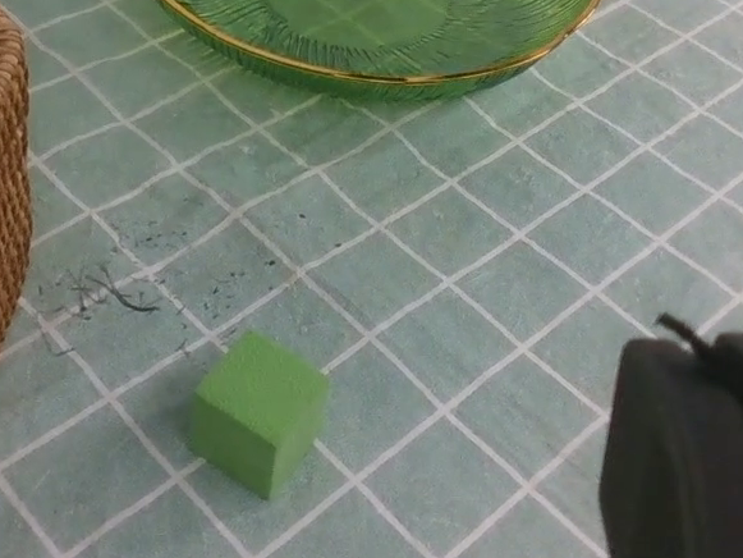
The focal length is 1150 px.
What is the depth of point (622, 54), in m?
0.61
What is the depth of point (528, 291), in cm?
48.1
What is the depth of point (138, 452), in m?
0.41
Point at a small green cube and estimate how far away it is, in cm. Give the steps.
Location: (262, 393)
Endpoints: (220, 469), (296, 355)
Apparent size = √((296 − 220)² + (469 − 355)²) = 137 px
Real size ≈ 4.7 cm
Distance from the camera = focal length × real size / apparent size = 1150 × 4.7 / 137 = 39.5 cm
